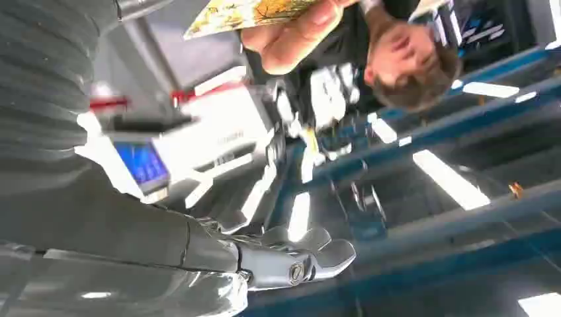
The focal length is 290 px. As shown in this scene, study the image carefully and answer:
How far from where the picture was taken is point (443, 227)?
2237 millimetres

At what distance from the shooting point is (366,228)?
2.216m
